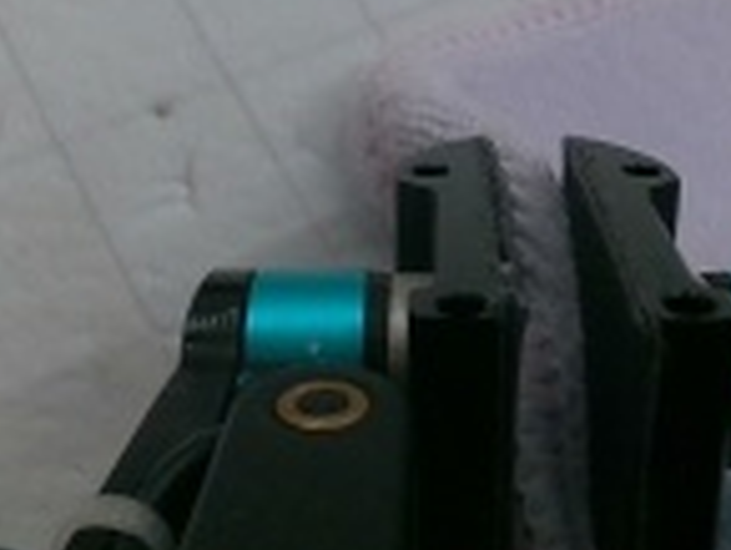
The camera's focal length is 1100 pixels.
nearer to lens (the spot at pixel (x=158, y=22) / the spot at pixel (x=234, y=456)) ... The spot at pixel (x=234, y=456).
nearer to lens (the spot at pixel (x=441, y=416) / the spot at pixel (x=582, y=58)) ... The spot at pixel (x=441, y=416).
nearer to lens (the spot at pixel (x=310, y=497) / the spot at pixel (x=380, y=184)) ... The spot at pixel (x=310, y=497).
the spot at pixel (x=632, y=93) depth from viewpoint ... 13.0 cm.
